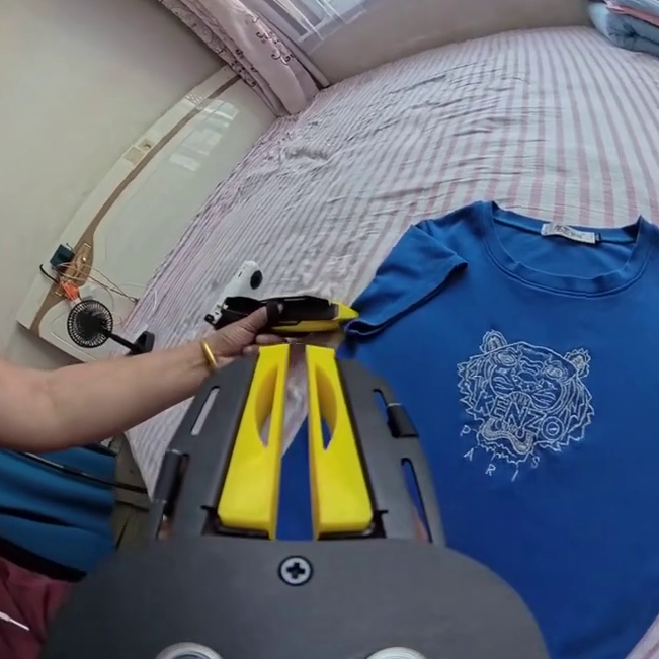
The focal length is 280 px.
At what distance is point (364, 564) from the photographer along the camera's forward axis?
0.140 ft

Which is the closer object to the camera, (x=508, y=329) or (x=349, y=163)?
(x=508, y=329)

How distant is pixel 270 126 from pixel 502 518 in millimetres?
2351

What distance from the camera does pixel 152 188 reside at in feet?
4.482

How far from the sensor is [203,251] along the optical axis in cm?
117.8

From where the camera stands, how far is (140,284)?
139.8 cm

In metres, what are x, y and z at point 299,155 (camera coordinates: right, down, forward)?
(-0.118, -0.777, 1.133)

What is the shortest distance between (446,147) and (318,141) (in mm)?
724

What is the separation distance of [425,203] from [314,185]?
1.545 ft

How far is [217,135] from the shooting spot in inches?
60.88

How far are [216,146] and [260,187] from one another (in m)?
0.801

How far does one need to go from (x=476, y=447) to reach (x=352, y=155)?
2.884ft

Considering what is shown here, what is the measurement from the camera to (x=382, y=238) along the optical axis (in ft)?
1.824

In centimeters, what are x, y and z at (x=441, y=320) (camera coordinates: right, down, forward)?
(15.3, -1.4, 37.2)

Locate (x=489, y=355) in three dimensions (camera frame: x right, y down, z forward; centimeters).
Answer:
(19.2, 2.8, 31.1)

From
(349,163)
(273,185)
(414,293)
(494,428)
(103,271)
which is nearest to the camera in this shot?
(494,428)

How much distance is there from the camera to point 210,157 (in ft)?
5.069

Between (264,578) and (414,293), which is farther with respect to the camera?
(414,293)

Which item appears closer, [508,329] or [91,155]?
[508,329]

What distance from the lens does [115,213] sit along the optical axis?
1.260 metres

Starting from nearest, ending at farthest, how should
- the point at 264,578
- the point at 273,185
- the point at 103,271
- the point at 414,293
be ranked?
the point at 264,578 → the point at 414,293 → the point at 273,185 → the point at 103,271

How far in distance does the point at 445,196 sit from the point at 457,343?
0.318 meters

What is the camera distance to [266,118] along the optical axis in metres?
1.739
